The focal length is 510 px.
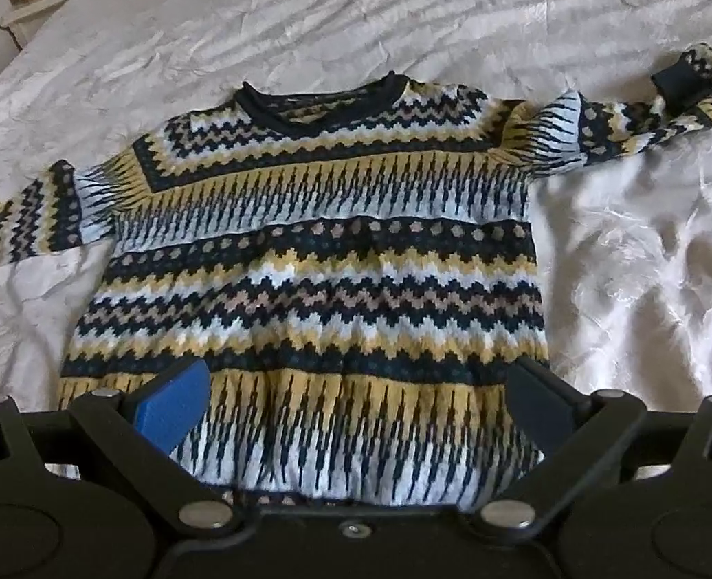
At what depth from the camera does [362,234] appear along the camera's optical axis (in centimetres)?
39.5

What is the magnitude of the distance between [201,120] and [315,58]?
0.539 ft

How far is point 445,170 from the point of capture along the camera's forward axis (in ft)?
1.369

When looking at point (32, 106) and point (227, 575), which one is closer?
point (227, 575)

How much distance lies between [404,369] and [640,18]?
0.567m

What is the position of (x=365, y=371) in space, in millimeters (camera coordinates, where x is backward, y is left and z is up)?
(-326, -6, -53)

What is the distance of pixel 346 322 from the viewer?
0.352 meters

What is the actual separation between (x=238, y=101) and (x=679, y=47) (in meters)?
0.533

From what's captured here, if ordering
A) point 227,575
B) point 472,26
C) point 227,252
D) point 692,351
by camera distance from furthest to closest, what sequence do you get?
point 472,26, point 227,252, point 692,351, point 227,575

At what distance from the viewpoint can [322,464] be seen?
0.303m

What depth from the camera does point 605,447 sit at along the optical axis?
0.073m

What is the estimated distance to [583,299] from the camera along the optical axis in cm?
33.2

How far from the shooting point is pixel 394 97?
0.495 m

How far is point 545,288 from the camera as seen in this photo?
34.9 centimetres

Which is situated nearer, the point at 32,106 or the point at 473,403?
the point at 473,403

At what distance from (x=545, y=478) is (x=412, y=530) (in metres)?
0.022

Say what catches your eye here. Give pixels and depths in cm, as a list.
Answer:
- nightstand [31, 8]: 134.2 cm

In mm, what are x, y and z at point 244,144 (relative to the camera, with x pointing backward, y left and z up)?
(-496, 114, 146)
